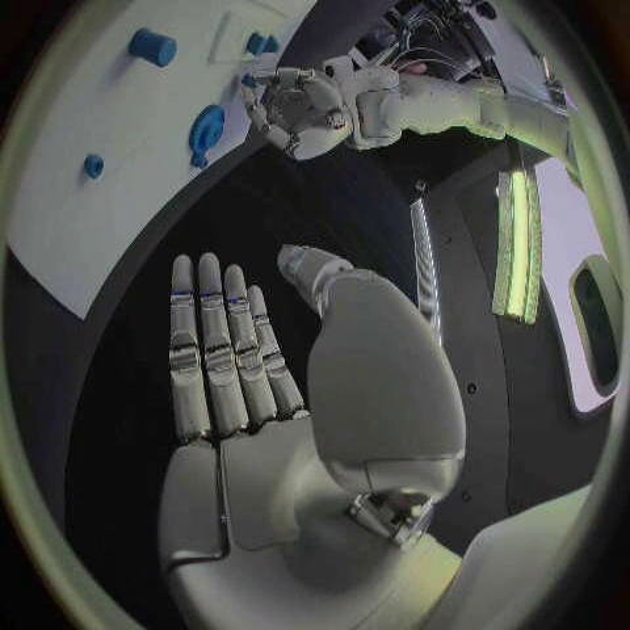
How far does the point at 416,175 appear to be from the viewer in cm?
206.6

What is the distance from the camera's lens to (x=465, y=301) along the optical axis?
1411 mm

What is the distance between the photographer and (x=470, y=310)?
1.34m

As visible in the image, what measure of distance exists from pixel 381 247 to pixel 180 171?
1424 mm

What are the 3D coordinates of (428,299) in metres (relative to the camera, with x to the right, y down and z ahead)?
(1.384, -0.135, 1.816)

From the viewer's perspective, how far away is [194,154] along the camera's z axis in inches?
7.00

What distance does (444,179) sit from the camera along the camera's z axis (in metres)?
1.90

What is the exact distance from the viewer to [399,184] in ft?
7.40

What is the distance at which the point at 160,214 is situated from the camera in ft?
0.64

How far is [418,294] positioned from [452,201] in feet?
3.89

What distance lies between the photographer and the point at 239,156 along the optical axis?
0.36m

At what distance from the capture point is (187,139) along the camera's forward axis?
14.9 centimetres

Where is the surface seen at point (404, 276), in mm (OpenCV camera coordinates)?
(989, -320, 1698)

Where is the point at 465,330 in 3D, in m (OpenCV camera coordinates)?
(1.514, 0.124, 1.347)

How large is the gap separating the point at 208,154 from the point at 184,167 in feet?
0.18
